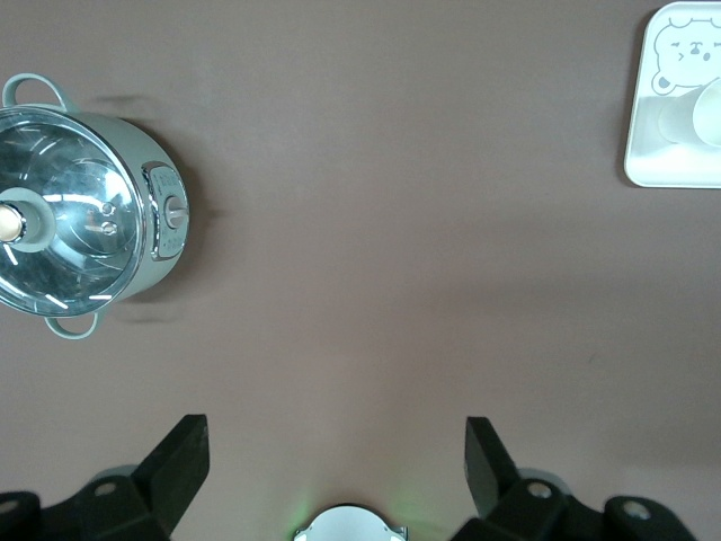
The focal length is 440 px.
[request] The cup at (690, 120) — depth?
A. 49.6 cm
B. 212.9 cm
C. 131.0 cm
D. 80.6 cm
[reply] A. 49.6 cm
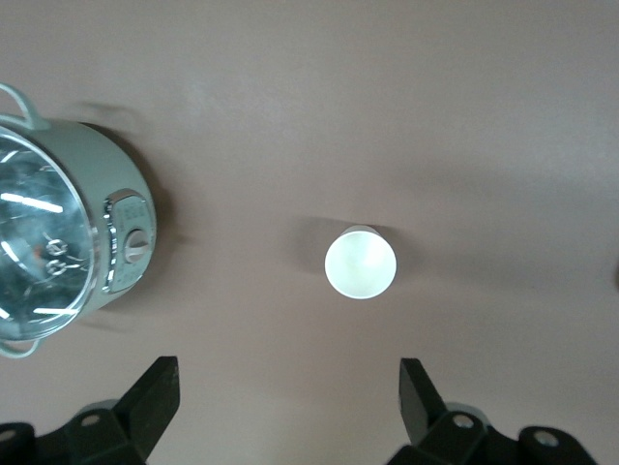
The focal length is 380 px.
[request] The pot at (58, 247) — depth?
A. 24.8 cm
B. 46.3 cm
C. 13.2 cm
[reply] B. 46.3 cm
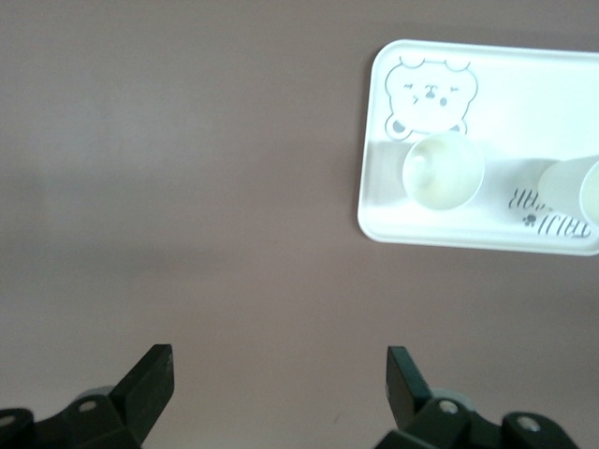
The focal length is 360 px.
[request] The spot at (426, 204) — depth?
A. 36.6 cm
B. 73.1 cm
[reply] A. 36.6 cm
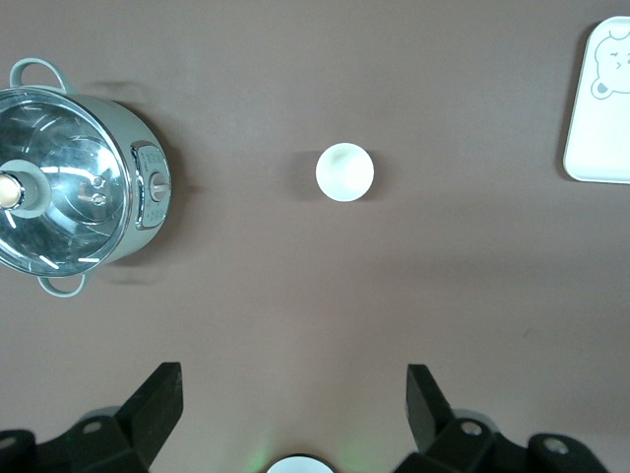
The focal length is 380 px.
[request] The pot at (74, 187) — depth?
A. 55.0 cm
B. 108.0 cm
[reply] A. 55.0 cm
